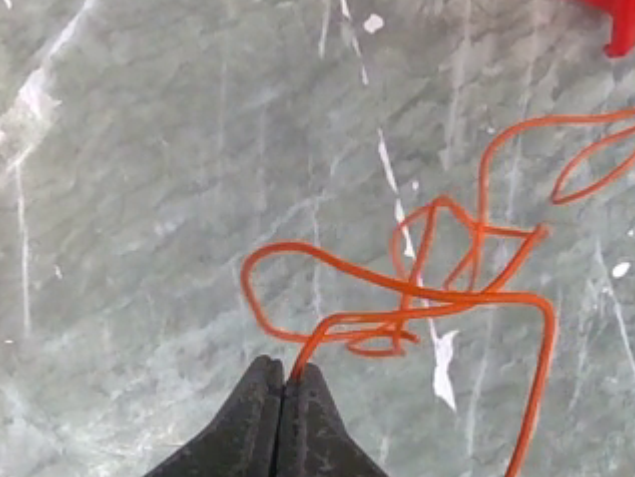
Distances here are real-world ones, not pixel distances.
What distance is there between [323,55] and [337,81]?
0.034ft

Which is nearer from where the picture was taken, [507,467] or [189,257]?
[189,257]

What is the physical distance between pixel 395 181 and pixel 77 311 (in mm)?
125

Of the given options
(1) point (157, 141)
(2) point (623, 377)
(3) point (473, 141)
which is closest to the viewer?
(1) point (157, 141)

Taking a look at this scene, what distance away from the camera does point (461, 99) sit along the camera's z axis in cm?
32.9

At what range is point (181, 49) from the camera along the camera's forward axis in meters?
0.302

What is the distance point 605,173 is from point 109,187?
19.3 centimetres

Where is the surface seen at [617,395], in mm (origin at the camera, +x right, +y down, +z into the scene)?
(127, 66, 361)

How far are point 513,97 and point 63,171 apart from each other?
0.555ft

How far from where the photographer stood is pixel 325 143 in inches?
12.52

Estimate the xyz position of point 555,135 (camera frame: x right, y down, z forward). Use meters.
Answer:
(0.093, -0.040, 0.340)

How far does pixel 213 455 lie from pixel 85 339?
8.63 inches

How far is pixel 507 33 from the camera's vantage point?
0.330 meters

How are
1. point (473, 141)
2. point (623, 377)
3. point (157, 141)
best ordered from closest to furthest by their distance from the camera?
point (157, 141), point (473, 141), point (623, 377)

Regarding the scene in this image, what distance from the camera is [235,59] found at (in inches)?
12.09

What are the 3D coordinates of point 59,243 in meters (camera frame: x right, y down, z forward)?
(-0.089, 0.002, 0.300)

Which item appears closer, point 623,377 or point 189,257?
point 189,257

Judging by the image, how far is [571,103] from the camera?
1.114 ft

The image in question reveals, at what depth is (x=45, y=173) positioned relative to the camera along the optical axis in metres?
0.296

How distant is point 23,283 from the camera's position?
0.299 m

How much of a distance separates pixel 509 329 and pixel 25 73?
20.4cm

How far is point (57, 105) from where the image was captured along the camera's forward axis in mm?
295

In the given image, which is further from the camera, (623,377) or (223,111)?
(623,377)
